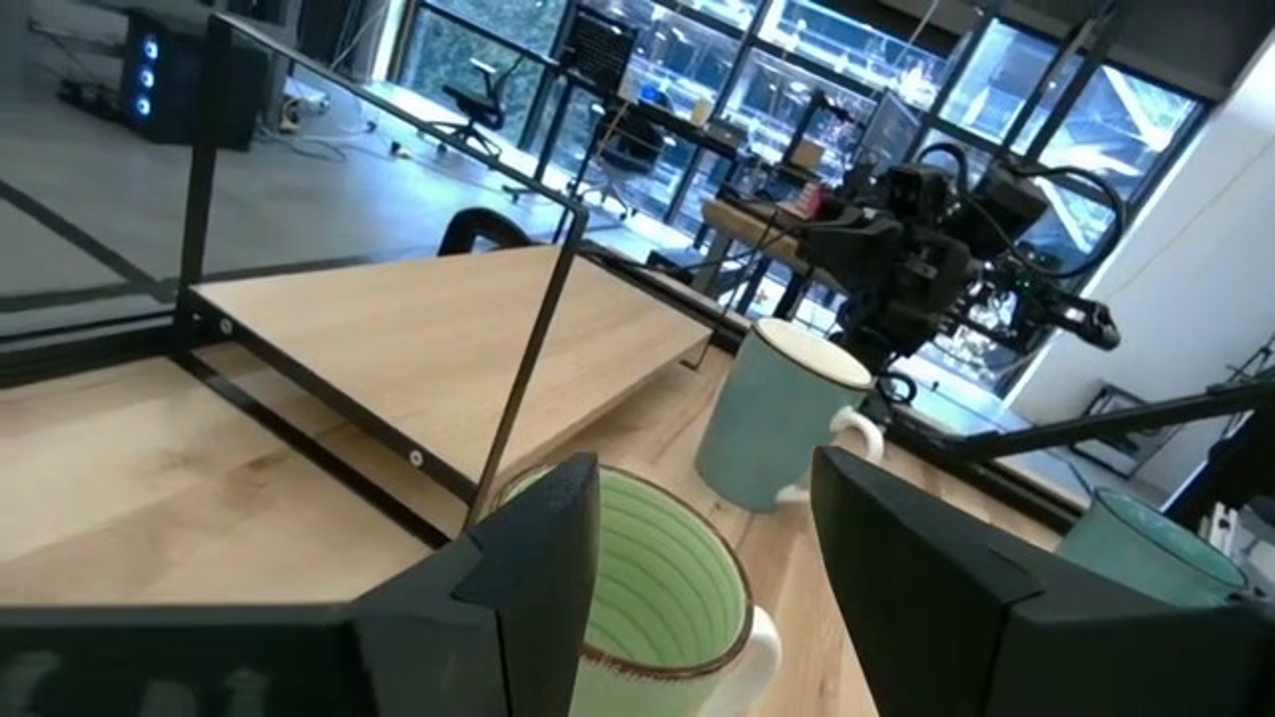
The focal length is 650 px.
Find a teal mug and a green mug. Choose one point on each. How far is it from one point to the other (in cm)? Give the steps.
Teal mug: pixel (799, 385), depth ≈ 42.7 cm
Green mug: pixel (680, 678), depth ≈ 17.1 cm
Offset in the image plane ≈ 11.7 cm
Depth offset = 42.7 - 17.1 = 25.6 cm
Total distance = sqrt(offset in the image plane^2 + depth offset^2) = sqrt(11.7^2 + 25.6^2) = 28.1 cm
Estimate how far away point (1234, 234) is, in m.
3.758
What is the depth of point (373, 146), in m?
3.966
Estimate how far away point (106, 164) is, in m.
2.299
